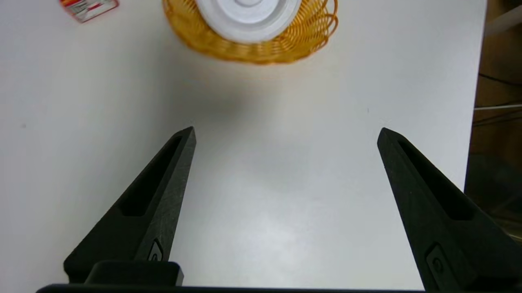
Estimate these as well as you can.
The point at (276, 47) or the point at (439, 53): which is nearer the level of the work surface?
The point at (439, 53)
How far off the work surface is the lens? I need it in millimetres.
324 mm
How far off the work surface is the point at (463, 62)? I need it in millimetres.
0 mm
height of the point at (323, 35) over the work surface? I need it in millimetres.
46 mm
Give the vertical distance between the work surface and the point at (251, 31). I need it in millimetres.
50 mm
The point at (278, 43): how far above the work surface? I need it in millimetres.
36 mm
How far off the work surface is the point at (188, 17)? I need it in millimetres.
41 mm
